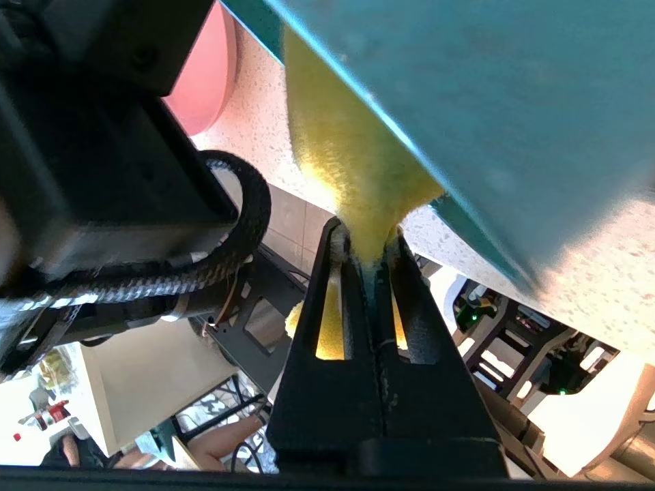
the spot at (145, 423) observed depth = 1.72 meters
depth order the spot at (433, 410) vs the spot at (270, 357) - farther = the spot at (270, 357)
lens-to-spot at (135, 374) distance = 1.79 meters
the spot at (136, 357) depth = 1.82 meters
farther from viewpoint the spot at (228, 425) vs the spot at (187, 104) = the spot at (228, 425)
